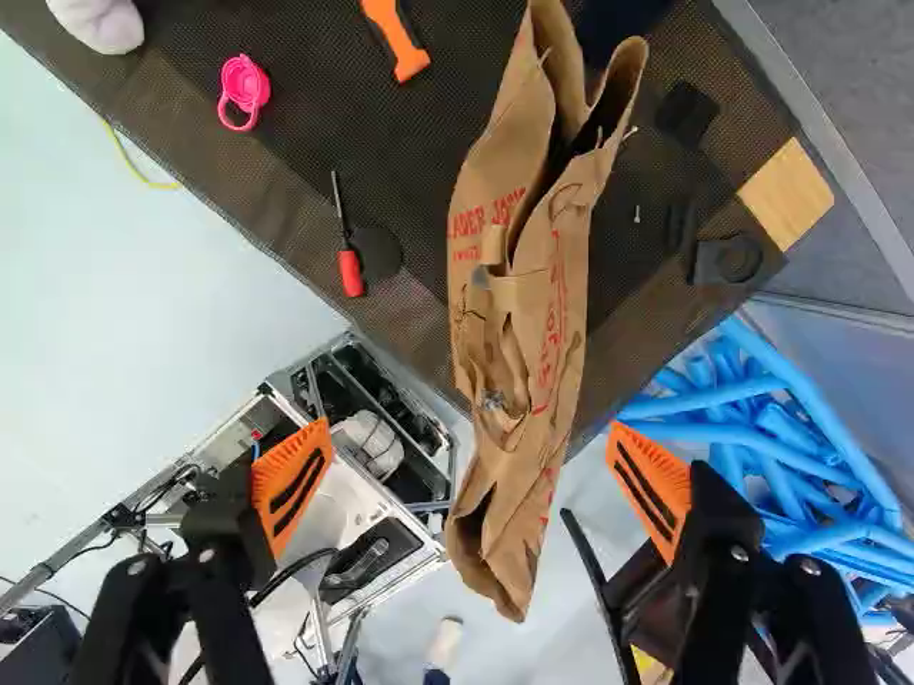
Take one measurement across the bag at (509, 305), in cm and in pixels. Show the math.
Physical span ≈ 19.2 cm
Endpoints: (449, 293), (584, 320)
Apparent span = √((584 − 449)² + (320 − 293)²) = 138 px
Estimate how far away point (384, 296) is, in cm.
51.0
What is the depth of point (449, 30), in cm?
41.1
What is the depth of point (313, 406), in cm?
72.8
